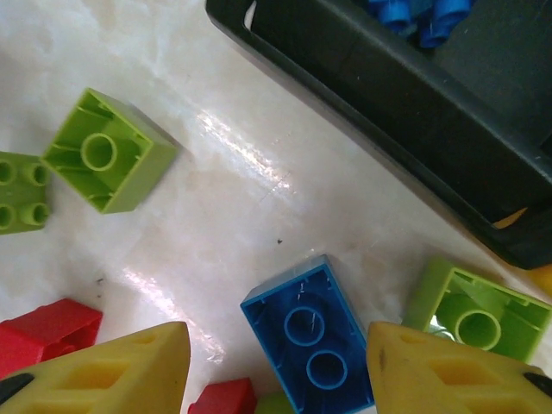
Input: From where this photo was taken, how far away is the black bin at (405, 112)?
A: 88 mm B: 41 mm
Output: A
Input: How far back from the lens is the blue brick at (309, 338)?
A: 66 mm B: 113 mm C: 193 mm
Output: B
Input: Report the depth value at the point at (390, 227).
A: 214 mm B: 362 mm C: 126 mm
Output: C
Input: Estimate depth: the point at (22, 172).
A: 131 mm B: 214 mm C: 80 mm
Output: A
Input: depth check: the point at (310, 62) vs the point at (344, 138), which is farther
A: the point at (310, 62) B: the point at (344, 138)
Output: B
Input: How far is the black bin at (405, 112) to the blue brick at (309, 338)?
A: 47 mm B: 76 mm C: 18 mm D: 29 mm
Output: B
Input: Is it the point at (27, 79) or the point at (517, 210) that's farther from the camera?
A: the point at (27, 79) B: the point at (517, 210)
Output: A
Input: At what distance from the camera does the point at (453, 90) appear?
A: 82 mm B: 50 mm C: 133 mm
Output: A
